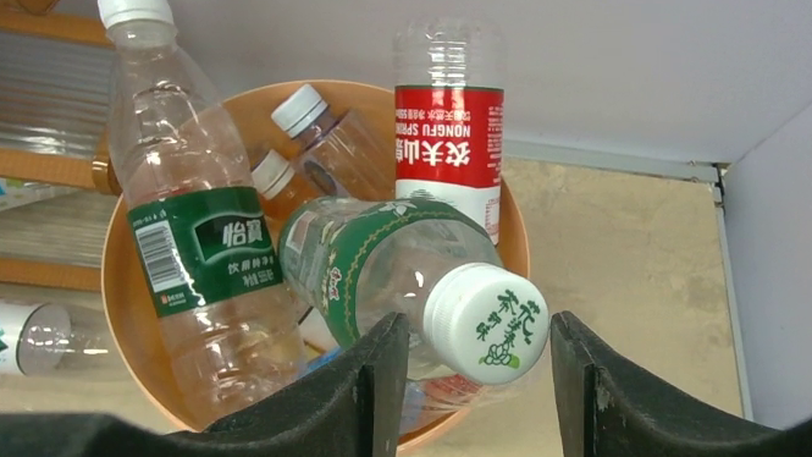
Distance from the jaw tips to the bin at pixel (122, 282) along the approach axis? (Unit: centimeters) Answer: 8.7 cm
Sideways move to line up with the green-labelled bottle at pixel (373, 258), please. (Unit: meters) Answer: 0.033 m left
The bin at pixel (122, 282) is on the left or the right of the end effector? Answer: left
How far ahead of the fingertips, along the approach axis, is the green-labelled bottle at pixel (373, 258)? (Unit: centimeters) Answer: 2.3 cm
